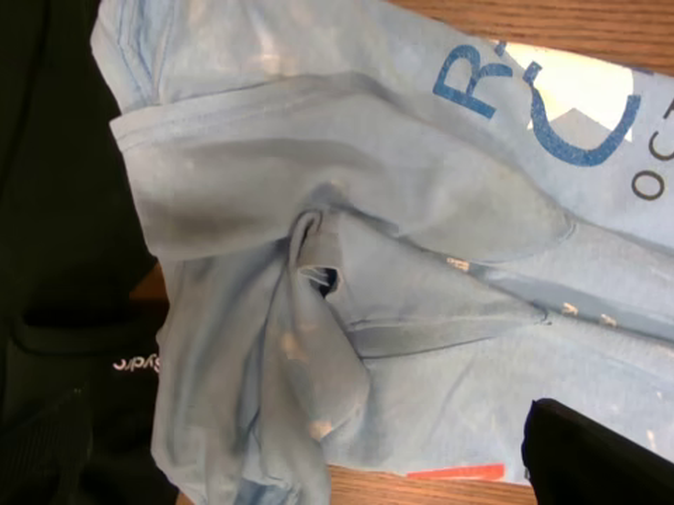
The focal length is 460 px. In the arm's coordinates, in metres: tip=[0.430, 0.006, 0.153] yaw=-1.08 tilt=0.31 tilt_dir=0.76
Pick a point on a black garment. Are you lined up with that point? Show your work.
Black garment: pixel (4, 257)
Where the gripper would land: (332, 278)
Error right in the picture ≈ -0.180 m
Error up in the picture ≈ 0.004 m
Picture right, in the arm's axes = (cos(yaw), sin(yaw)) = (cos(-1.08), sin(-1.08)) = (0.471, -0.882)
Picture up, in the arm's axes = (-sin(yaw), cos(yaw)) = (0.882, 0.471)
Move = error right * picture right + error up * picture up = -0.180 * (0.471, -0.882) + 0.004 * (0.882, 0.471) = (-0.081, 0.161) m
New position = tip + move = (0.430, 0.006) + (-0.081, 0.161) = (0.349, 0.167) m
Distance to move = sqrt((-0.081)^2 + 0.161^2) = 0.180 m
Lined up (within 0.02 m)? 0.180 >= 0.02, so no
